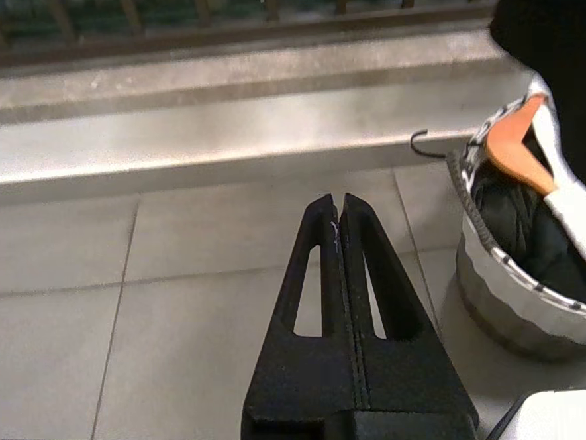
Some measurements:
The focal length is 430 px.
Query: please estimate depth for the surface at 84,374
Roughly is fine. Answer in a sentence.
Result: The estimated depth of the surface at 84,374 from the camera is 75 cm.
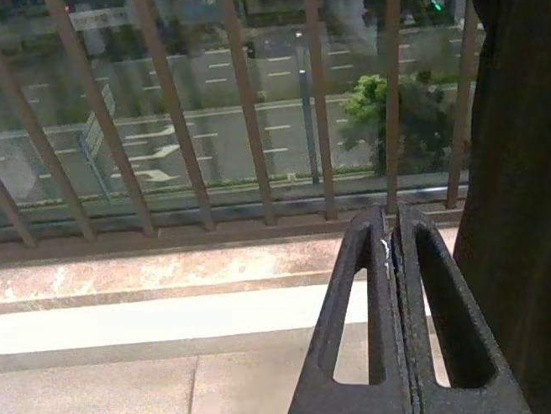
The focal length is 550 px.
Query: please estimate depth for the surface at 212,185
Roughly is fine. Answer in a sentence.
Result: The estimated depth of the surface at 212,185 from the camera is 113 cm.
